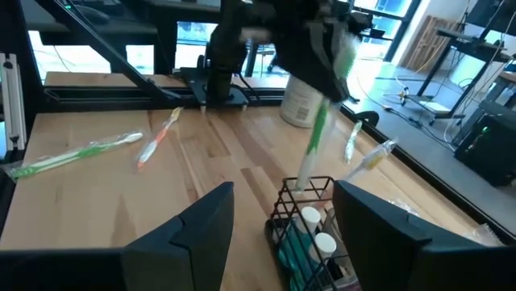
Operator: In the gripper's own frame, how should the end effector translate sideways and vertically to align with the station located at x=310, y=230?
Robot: It's 4.0 centimeters right and 12.8 centimeters down in the gripper's frame.
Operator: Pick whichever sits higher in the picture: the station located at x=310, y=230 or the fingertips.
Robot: In the picture, the fingertips appear higher than the station located at x=310, y=230.
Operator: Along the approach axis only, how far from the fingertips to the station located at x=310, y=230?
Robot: It's 13.2 centimeters.
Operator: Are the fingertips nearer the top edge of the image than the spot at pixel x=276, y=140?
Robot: No.
